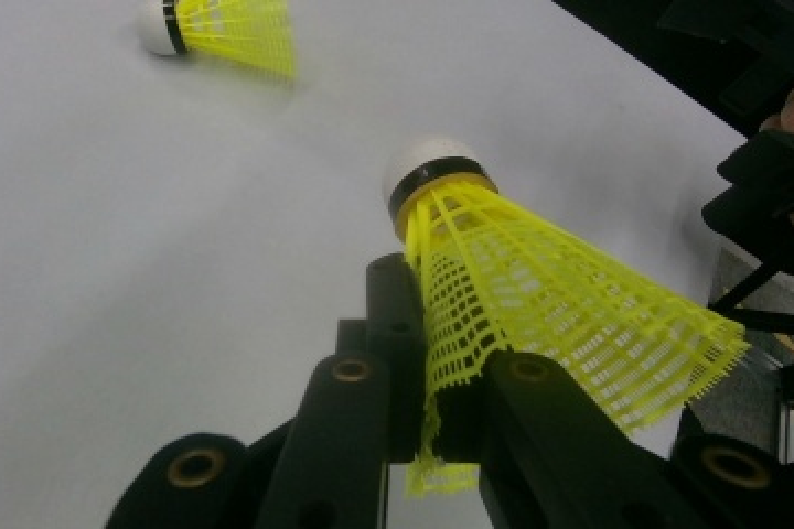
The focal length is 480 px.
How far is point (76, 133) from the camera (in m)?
0.219
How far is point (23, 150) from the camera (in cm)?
20.7
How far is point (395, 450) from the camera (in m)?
0.082
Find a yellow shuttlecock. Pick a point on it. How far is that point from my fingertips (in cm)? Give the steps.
Where the fingertips would meet: at (410, 292), depth ≈ 11.2 cm
Yellow shuttlecock: at (237, 29), depth ≈ 24.8 cm
Forward = object depth - fingertip depth = 24.8 - 11.2 = 13.6 cm
Right of the fingertips ≈ -7.7 cm
Down from the fingertips ≈ -12.9 cm
Total distance = sqrt(forward^2 + right^2 + down^2) = sqrt(13.6^2 + (-7.7)^2 + (-12.9)^2) = 20.3 cm
